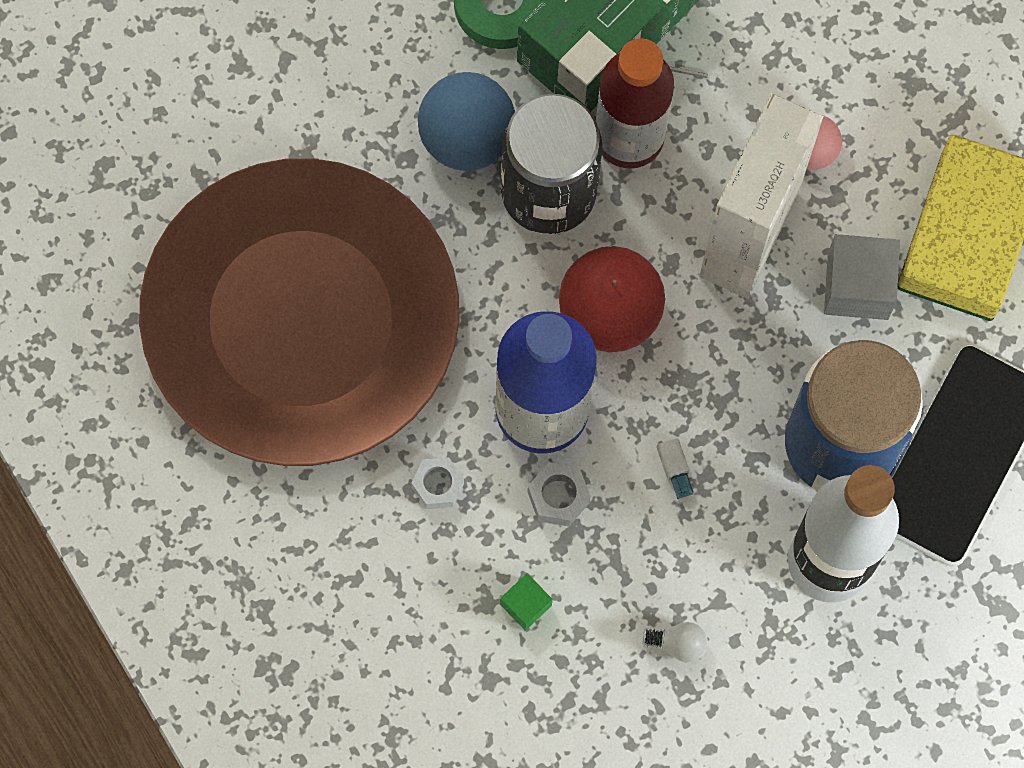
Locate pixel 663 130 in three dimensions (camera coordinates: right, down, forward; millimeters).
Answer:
(108, -180, 2259)

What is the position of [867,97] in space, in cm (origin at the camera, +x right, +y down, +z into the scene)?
(25.9, -20.9, 232.1)

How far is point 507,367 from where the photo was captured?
2.117m

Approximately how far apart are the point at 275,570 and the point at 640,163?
395 mm

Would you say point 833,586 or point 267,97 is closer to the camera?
point 833,586

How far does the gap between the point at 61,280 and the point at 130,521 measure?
18.4 centimetres

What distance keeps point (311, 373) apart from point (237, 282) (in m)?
0.086

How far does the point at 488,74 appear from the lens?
232.1cm

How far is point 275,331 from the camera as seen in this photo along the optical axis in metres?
2.266

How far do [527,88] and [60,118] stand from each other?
1.115 feet

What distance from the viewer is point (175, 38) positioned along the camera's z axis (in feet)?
7.628

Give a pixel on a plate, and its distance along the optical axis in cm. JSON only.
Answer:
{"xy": [299, 312], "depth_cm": 227.0}

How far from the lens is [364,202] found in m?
2.279

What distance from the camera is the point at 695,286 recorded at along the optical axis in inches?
89.88

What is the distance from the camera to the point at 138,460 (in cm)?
224.5

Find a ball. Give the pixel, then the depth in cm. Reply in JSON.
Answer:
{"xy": [465, 120], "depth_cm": 224.0}

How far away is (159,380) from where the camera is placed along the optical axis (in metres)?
2.235
